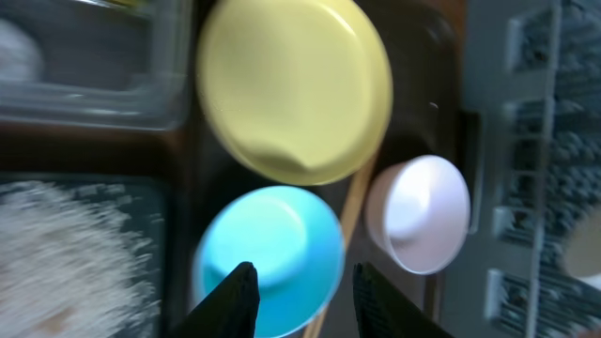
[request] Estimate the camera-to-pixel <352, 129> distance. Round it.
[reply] 0.31 m
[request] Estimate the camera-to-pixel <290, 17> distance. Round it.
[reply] 0.27 m
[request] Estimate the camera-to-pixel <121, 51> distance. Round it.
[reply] 0.22 m
